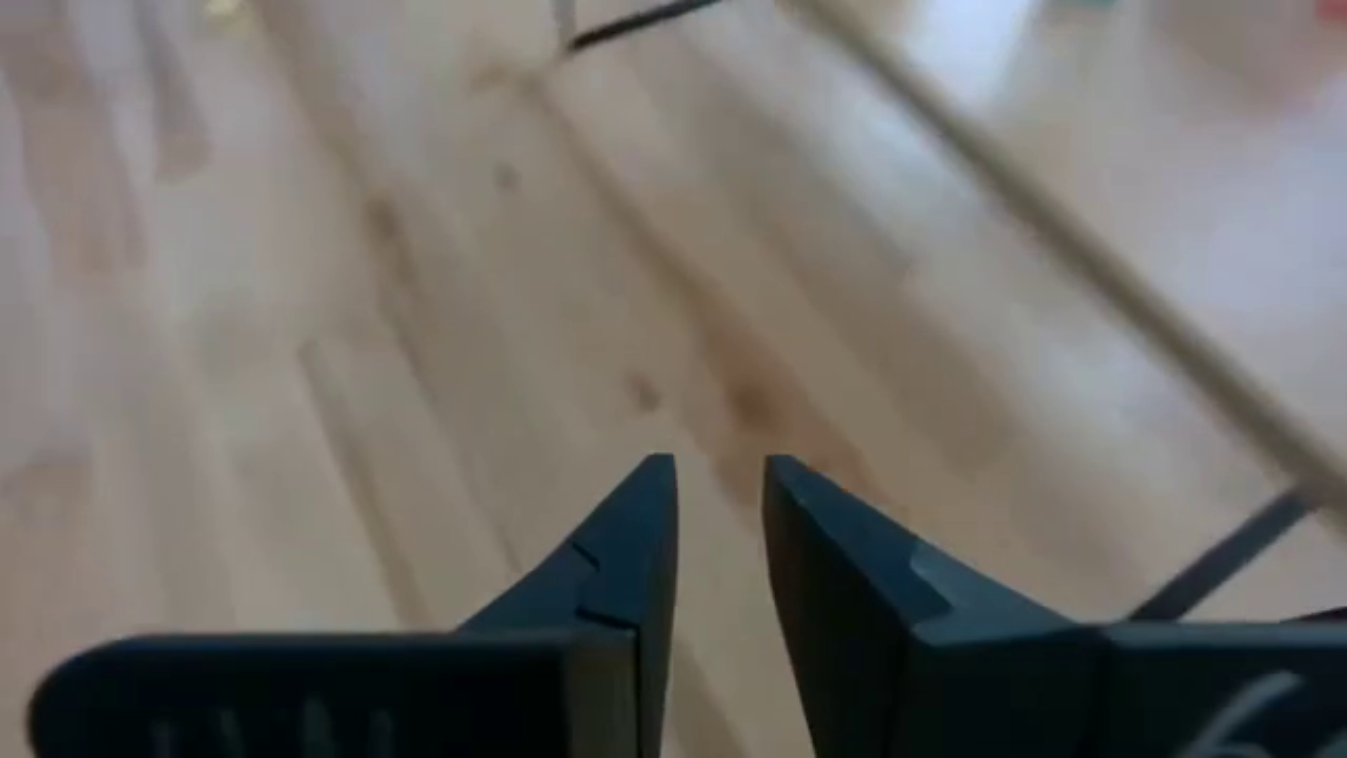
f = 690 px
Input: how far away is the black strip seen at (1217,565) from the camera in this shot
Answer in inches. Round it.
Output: about 11 inches
